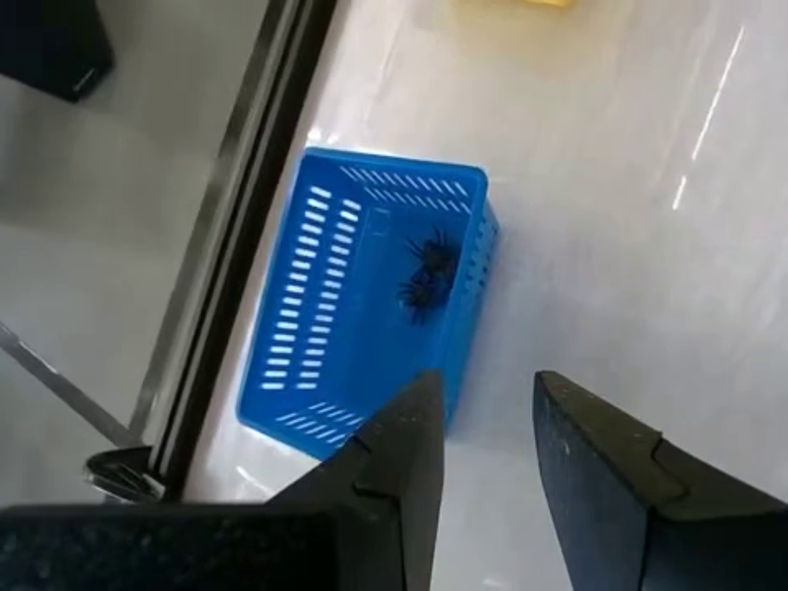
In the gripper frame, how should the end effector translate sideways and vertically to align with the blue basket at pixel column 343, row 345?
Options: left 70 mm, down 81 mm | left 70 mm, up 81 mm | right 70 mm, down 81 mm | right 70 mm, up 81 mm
left 70 mm, down 81 mm
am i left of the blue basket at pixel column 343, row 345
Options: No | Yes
No
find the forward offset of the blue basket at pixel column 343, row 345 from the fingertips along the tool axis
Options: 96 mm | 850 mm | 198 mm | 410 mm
198 mm
